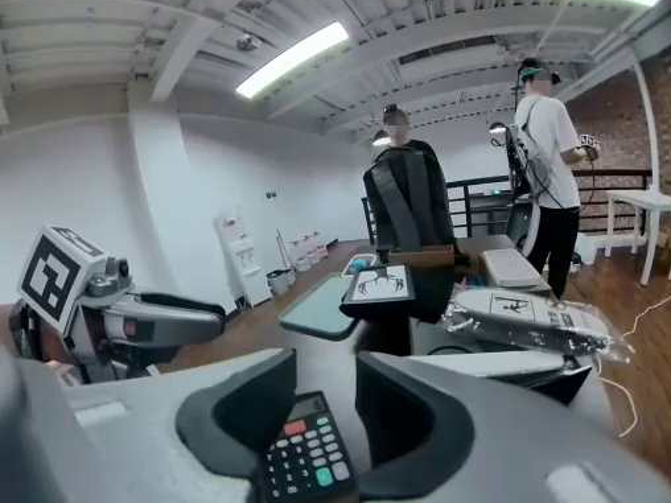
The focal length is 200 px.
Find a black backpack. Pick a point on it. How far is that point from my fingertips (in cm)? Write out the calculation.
Where the fingertips would meet: at (309, 347), depth ~ 10.7 cm
Black backpack: at (403, 184), depth ~ 63.3 cm
Ahead = object depth - fingertip depth = 63.3 - 10.7 = 52.6 cm
Right of the fingertips ~ 28.3 cm
Down from the fingertips ~ -29.0 cm
Straight-line distance = sqrt(ahead**2 + right**2 + down**2) = sqrt(52.6**2 + 28.3**2 + (-29.0)**2) = 66.4 cm
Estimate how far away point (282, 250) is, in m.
3.21
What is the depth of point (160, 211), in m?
1.61
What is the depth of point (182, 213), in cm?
180.6
